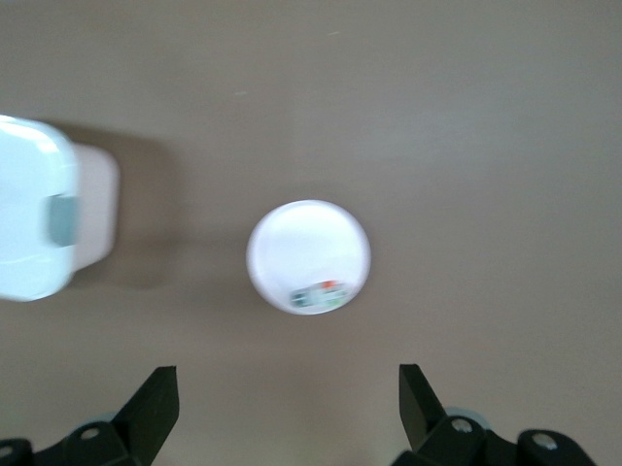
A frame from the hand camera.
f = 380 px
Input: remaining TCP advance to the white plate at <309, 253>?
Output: 17.6in more.
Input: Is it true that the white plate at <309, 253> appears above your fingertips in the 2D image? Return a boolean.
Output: True.
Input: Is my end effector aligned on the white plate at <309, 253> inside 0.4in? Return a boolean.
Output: false
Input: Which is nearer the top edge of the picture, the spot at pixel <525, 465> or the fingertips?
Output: The fingertips are nearer the top of the picture than the spot at pixel <525, 465>.
